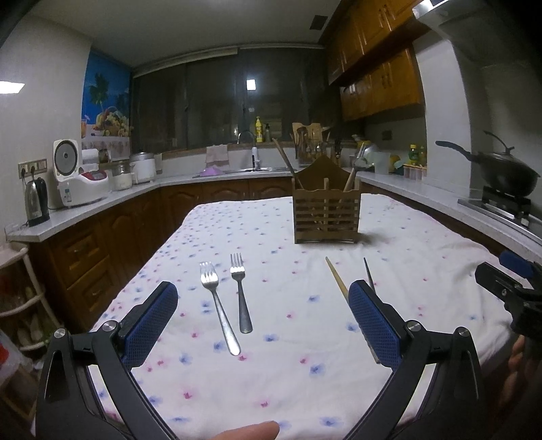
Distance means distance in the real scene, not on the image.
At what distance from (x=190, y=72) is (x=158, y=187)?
58.01 inches

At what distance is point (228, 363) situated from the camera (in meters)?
0.174

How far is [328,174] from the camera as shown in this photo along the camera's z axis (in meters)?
0.450

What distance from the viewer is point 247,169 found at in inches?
75.52

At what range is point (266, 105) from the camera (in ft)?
6.379

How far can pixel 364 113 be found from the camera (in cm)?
140.3

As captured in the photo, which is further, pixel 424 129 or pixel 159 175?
pixel 159 175

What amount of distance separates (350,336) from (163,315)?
199 millimetres

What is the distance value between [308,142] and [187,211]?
118.8cm

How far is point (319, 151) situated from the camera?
5.750 ft

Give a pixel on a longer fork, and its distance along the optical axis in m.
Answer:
[218, 306], 0.260 m

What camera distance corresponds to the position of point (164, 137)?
203.6cm

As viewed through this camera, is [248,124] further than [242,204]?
Yes

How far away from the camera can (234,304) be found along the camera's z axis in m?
0.264

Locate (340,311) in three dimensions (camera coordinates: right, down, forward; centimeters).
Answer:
(10.2, 11.3, 23.5)

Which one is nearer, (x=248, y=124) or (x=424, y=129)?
(x=424, y=129)

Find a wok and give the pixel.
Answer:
[504,172]

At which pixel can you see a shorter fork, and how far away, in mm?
(241,292), 289 mm

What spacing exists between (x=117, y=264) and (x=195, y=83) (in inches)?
79.34

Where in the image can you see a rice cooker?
[79,179]

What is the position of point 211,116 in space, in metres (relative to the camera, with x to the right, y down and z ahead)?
(-0.530, -1.132, 1.988)
